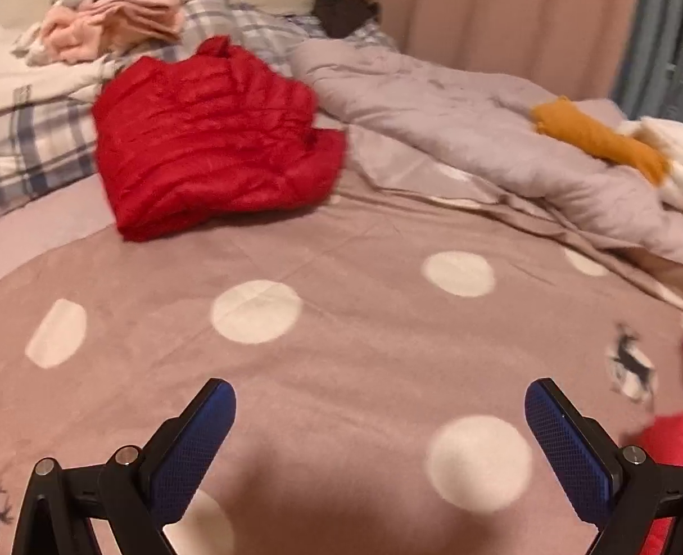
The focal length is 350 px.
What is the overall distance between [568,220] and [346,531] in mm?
443

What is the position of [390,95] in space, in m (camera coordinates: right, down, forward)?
(0.083, -0.337, 0.577)

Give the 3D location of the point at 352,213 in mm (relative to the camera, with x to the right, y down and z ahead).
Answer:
(11, -68, 367)

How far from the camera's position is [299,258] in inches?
12.06

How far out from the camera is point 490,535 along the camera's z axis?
13.8cm

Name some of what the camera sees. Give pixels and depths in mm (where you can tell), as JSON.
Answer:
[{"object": "rumpled lilac duvet", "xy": [469, 132], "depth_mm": 494}, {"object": "folded red jacket", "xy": [211, 144], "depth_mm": 323}, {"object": "plaid pillow", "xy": [19, 155]}, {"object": "dotted bedspread", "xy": [329, 346], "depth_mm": 237}]

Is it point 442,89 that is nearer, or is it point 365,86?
point 365,86

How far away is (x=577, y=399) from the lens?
0.205 meters

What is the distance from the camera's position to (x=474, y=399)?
0.683 feet

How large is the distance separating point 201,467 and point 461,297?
0.812ft

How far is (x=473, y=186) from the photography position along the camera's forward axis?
440 millimetres

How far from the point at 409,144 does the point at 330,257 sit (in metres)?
0.309

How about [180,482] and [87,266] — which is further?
[87,266]

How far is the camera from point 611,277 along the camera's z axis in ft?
1.042

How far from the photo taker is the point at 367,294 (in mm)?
279

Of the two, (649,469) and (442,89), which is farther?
(442,89)

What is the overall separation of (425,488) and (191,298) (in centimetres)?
21.5

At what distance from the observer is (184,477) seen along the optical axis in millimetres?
75
